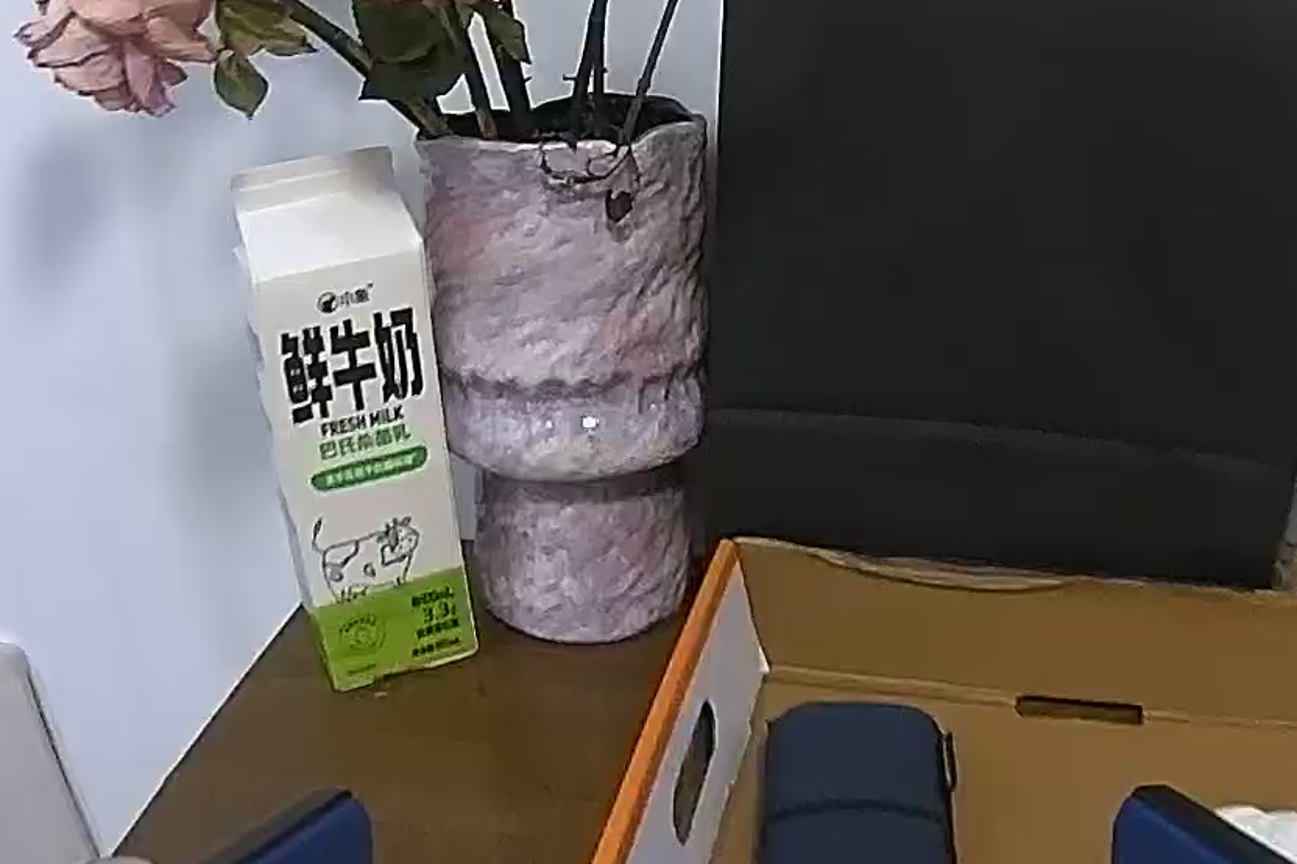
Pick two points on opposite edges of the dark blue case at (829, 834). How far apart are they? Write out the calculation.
Actual size ≈ 7.0 cm
Endpoints: (758, 828), (955, 845)
Size in pixels = √((955 − 758)² + (845 − 828)²) = 198 px
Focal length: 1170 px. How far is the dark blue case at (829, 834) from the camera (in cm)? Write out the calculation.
Distance from the camera = focal length × actual size ÷ size in pixels = 1170 × 7.0 ÷ 198 = 41.4 cm
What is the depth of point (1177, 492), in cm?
46.1
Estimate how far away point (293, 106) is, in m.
0.56
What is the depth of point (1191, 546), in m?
0.47
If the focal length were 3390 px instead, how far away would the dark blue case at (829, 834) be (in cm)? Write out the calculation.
Distance from the camera = focal length × actual size ÷ size in pixels = 3390 × 7.0 ÷ 198 = 119.8 cm
